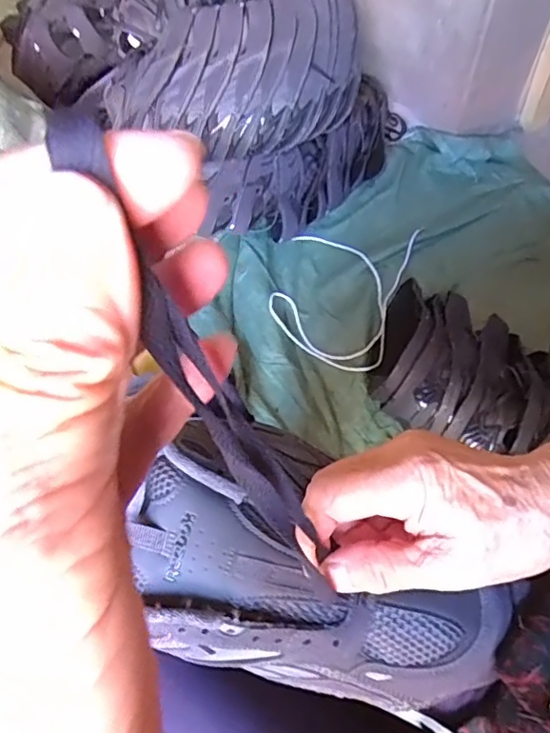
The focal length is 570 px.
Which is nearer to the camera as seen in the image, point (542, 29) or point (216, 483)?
point (216, 483)

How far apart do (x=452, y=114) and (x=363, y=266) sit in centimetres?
41.2

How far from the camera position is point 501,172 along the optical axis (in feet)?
3.66

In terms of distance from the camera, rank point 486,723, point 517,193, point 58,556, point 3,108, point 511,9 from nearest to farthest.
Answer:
1. point 58,556
2. point 486,723
3. point 3,108
4. point 511,9
5. point 517,193

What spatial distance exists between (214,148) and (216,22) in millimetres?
166

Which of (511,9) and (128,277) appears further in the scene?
(511,9)

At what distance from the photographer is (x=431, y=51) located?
1016mm

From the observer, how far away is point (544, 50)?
105.5 cm

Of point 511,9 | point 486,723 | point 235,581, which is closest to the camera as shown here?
point 235,581

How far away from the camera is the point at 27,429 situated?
3.21 inches

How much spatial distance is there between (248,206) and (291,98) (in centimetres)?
18.0

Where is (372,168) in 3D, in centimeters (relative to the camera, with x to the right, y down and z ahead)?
(18.8, -38.3, 109.3)

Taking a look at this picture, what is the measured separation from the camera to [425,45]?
3.327 ft

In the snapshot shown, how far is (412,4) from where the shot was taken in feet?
3.31

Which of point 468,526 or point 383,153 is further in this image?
point 383,153

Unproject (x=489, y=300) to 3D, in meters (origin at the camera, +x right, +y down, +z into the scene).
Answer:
(0.387, -0.119, 1.021)

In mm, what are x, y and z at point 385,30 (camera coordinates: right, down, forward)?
(209, -633, 1068)

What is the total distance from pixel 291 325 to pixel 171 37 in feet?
1.50

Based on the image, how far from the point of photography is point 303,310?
970mm

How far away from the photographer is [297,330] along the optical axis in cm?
94.4

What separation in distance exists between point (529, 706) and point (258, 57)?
32.61 inches

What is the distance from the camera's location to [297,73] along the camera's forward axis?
2.788 ft

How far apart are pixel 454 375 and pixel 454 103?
622mm
